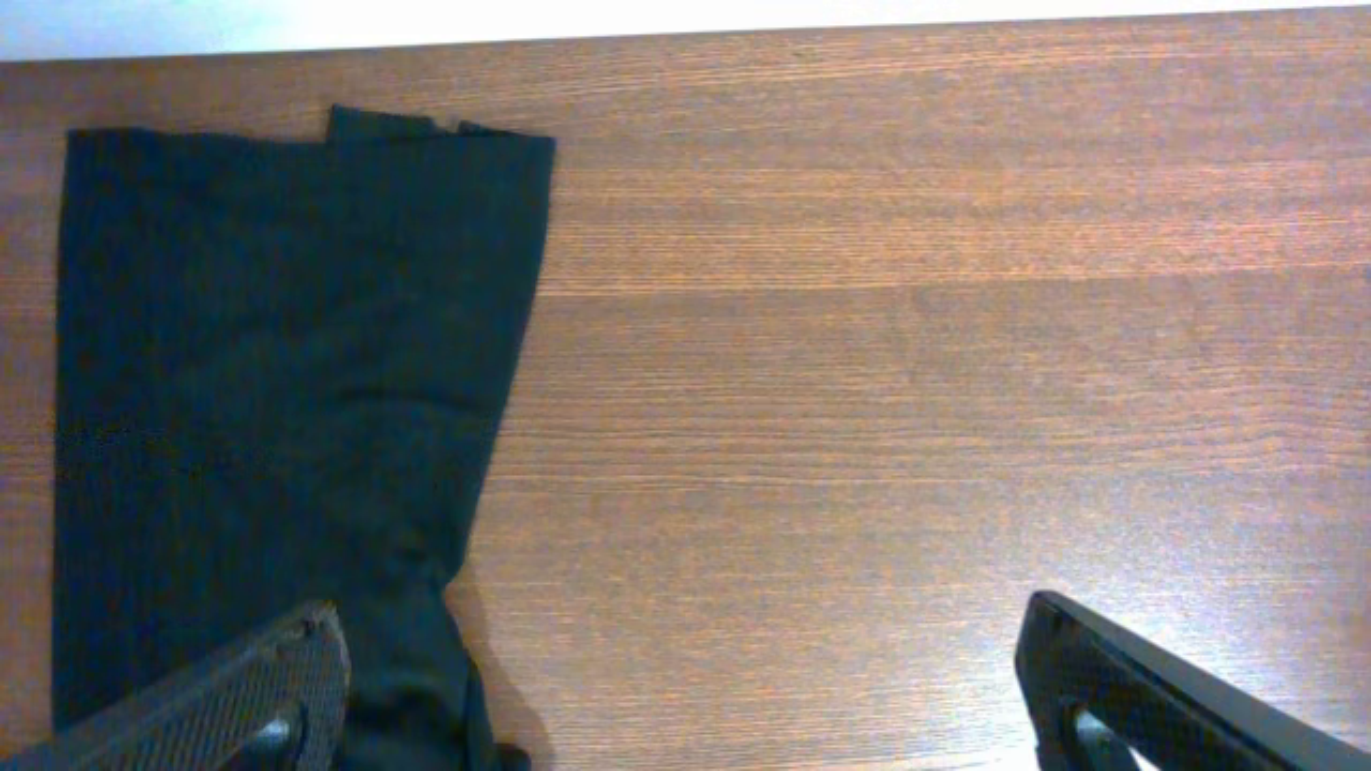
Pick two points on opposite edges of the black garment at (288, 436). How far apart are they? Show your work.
Real size ≈ 23.1 cm
Opposite edges: (57, 427), (491, 445)
Size in pixels = √((491 - 57)² + (445 - 427)²) = 434 px
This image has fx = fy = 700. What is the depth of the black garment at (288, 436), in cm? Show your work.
Depth = focal length × real size / size in pixels = 700 × 23.1 / 434 = 37.3 cm
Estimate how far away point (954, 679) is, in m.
0.351
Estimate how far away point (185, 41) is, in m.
0.380
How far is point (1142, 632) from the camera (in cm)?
35.3
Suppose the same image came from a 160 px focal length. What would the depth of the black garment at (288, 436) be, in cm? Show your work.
Depth = focal length × real size / size in pixels = 160 × 23.1 / 434 = 8.5 cm
